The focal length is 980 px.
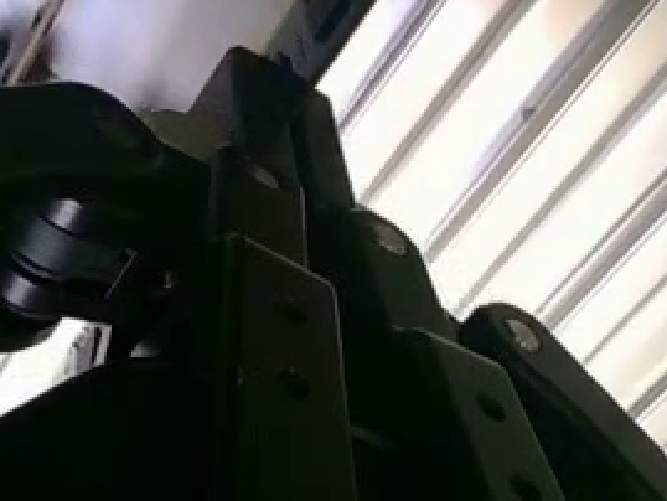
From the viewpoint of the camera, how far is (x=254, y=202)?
10.9 cm

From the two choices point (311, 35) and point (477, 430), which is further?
point (311, 35)

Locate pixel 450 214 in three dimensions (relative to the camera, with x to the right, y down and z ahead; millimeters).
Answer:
(28, -9, 244)

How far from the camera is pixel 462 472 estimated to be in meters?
0.08

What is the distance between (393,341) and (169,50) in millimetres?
122

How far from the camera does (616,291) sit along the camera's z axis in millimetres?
261

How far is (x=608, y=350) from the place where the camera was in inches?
10.70

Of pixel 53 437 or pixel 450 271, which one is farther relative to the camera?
pixel 450 271

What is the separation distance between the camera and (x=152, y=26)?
0.661 ft

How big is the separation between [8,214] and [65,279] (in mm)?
12

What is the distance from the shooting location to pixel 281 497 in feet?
0.23

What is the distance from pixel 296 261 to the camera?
103mm

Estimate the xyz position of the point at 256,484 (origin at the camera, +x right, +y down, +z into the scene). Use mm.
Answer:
(-5, 16, 70)

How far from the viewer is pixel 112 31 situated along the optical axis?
0.20 meters

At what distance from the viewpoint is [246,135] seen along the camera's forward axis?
12.7 cm

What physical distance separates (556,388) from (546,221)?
0.14 metres

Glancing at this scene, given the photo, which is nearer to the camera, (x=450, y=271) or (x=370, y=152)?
(x=370, y=152)

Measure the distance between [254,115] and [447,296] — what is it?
5.31 inches

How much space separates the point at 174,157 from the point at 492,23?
0.402 feet

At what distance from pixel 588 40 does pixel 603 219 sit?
4.8cm

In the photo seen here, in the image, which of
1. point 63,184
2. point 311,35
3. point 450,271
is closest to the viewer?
point 63,184

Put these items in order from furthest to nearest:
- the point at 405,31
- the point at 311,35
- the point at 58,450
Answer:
1. the point at 405,31
2. the point at 311,35
3. the point at 58,450

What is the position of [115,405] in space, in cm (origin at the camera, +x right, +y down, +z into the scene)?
(-1.9, 1.3, 8.4)
